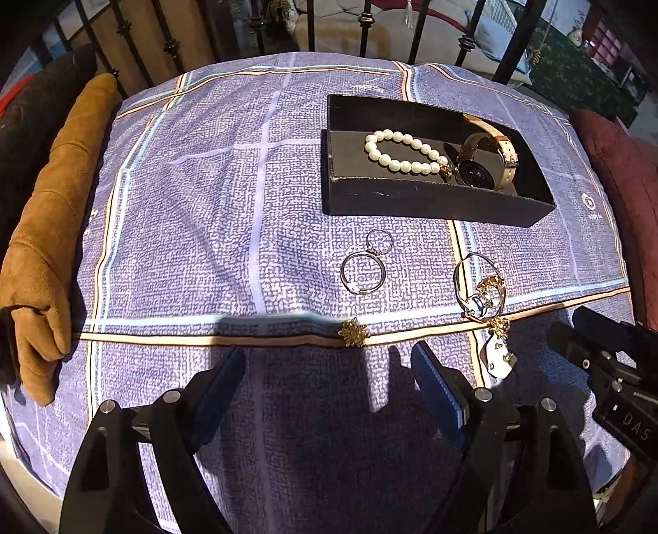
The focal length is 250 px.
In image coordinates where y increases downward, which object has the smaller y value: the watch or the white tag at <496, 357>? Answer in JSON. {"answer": "the watch"}
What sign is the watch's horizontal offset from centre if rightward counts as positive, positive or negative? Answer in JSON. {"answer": "positive"}
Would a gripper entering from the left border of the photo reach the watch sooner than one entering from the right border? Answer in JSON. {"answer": "no"}
